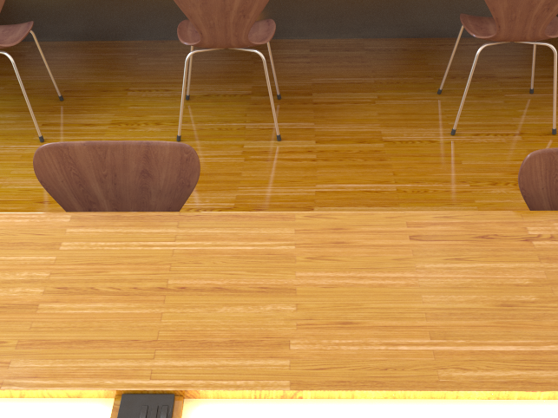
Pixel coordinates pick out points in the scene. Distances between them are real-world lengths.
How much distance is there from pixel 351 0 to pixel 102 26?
1255mm

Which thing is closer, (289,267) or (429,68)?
(289,267)

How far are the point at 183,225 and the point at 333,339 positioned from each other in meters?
0.47

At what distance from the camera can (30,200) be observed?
282 centimetres

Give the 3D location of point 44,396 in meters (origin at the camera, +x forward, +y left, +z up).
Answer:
(1.30, 0.40, -0.32)

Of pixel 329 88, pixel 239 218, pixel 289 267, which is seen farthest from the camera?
pixel 329 88

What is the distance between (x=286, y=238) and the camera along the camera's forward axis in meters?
1.63

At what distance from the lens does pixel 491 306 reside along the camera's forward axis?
145 centimetres

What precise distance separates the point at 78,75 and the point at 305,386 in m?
2.74

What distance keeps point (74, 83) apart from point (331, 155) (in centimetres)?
133

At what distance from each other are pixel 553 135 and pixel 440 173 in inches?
22.4

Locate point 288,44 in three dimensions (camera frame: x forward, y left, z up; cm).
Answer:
(392, -5, 82)

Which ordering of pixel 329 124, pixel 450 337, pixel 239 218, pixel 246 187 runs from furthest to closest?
1. pixel 329 124
2. pixel 246 187
3. pixel 239 218
4. pixel 450 337

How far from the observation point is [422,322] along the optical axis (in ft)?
4.66

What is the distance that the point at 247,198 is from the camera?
2817 millimetres

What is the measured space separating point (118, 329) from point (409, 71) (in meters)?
2.58

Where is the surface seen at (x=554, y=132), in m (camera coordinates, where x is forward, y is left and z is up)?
(3.16, -1.12, 0.31)

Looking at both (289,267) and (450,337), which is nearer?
(450,337)

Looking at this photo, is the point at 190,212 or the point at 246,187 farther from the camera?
the point at 246,187

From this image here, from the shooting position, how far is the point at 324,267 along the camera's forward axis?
5.09ft

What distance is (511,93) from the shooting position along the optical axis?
11.4ft

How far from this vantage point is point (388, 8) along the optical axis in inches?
153

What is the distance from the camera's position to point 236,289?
1.50 m
